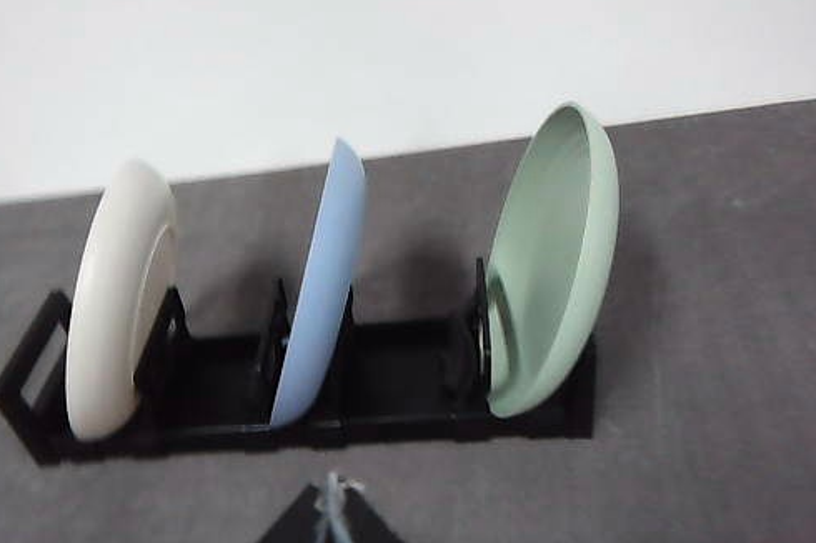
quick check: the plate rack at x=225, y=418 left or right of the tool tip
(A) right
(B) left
(B) left
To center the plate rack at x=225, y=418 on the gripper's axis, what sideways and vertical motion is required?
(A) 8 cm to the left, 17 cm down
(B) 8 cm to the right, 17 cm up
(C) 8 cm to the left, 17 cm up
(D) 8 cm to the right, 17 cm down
(A) 8 cm to the left, 17 cm down
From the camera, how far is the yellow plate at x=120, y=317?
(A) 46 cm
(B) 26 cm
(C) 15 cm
(A) 46 cm
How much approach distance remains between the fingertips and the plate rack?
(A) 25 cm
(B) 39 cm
(B) 39 cm
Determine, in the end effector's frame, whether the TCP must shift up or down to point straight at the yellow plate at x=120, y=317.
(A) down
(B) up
(A) down
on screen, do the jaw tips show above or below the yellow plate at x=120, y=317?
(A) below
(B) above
(A) below
